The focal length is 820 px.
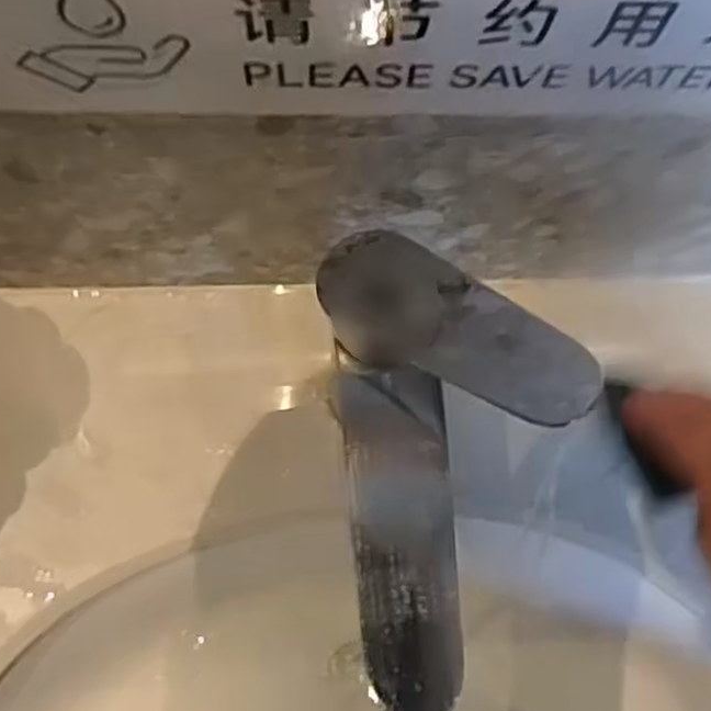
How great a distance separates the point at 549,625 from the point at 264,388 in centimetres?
27.7

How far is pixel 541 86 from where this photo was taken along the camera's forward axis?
313 mm

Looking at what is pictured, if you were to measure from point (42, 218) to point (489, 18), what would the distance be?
236 millimetres

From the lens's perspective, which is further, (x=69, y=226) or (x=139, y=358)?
(x=139, y=358)

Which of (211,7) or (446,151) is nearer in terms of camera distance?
(211,7)

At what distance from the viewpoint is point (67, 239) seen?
0.435 meters

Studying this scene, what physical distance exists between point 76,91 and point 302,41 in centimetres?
8.6

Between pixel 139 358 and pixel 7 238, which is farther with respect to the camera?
pixel 139 358

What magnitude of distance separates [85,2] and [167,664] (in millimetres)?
450

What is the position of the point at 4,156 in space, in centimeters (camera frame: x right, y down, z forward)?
(-13.9, -7.6, 35.4)

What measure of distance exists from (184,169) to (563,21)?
170 mm

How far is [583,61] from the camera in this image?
30.0cm

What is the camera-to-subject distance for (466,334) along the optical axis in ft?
1.001

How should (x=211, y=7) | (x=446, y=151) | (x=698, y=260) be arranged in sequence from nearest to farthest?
1. (x=211, y=7)
2. (x=446, y=151)
3. (x=698, y=260)

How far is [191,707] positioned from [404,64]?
465 millimetres

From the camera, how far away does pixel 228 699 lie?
1.907ft

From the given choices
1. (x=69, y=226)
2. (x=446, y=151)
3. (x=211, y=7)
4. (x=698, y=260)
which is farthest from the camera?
(x=698, y=260)

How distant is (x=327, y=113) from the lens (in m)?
0.331

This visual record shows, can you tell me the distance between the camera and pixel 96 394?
0.492 m

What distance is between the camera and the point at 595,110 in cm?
32.8

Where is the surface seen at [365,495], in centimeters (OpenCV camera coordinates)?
(0.5, 5.8, 33.0)

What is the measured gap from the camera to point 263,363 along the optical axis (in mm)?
503

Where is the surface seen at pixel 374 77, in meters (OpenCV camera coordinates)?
(0.008, -0.095, 0.305)
